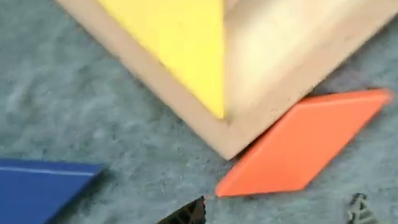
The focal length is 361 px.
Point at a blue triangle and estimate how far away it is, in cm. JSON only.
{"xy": [31, 196], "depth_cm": 14.7}
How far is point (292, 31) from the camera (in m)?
0.127
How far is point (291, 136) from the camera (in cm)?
13.4
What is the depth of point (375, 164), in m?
0.145
